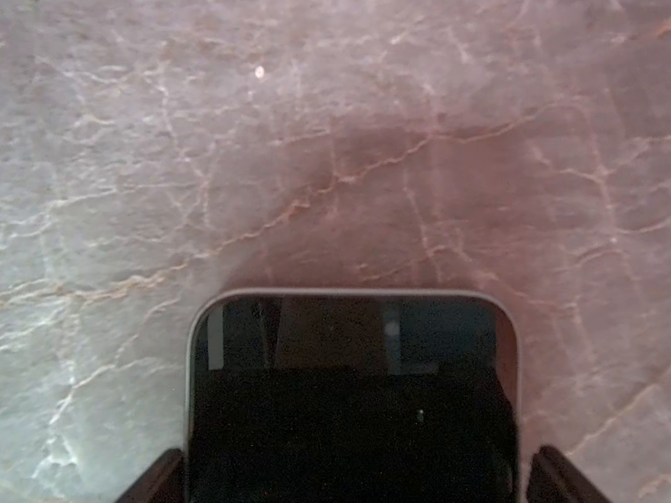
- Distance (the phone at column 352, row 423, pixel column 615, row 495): 7.0 cm
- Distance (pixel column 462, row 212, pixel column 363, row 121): 3.1 cm
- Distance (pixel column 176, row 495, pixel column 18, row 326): 5.0 cm
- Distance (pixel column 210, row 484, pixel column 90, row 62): 9.0 cm
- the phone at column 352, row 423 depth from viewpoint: 9.1 cm
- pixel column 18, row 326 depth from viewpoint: 10.0 cm
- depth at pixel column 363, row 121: 10.0 cm
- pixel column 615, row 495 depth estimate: 10.4 cm
